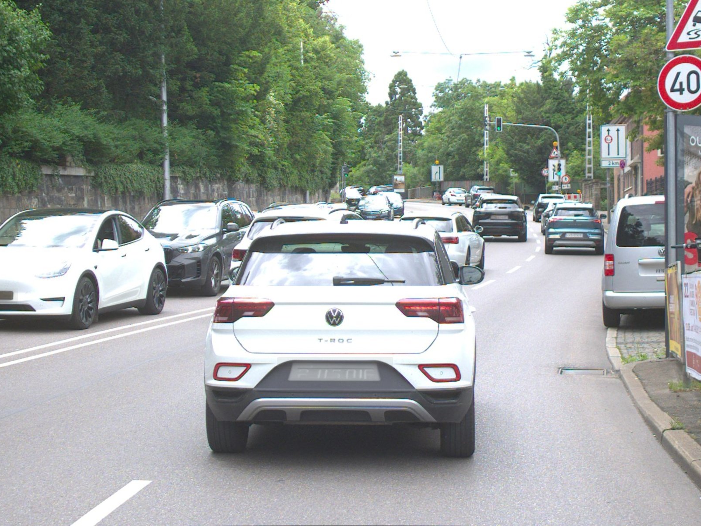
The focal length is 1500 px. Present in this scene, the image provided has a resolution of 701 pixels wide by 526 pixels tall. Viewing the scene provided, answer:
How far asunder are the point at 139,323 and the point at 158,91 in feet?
74.0

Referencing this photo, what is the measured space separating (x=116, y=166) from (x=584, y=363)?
24.4 meters

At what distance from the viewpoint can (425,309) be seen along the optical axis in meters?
8.84

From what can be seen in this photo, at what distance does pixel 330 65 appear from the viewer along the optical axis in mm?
74465

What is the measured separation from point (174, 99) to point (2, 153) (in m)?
12.2

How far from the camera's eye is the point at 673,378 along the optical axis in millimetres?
14747

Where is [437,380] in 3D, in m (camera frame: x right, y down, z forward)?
(0.51, 0.68, 8.77)

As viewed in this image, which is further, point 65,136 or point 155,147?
point 155,147

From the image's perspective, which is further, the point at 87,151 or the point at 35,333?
the point at 87,151

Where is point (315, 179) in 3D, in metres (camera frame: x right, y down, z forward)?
(-1.66, -3.88, 70.31)

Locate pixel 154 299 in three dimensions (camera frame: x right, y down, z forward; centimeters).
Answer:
(-291, 54, 2232)

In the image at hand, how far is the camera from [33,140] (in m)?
34.0

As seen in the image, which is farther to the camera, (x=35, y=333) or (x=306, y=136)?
(x=306, y=136)

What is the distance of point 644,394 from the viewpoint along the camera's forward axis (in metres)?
13.8

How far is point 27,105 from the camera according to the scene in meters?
33.6

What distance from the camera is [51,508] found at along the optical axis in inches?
321

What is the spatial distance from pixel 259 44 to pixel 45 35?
20359 mm

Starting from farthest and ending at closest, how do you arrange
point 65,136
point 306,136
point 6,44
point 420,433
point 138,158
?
point 306,136
point 138,158
point 65,136
point 6,44
point 420,433

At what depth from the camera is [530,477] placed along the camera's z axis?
9.35m

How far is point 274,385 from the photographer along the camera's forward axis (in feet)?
28.7

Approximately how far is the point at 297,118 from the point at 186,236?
38.8m

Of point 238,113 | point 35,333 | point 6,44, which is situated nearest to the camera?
point 35,333

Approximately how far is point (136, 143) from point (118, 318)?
64.3 feet
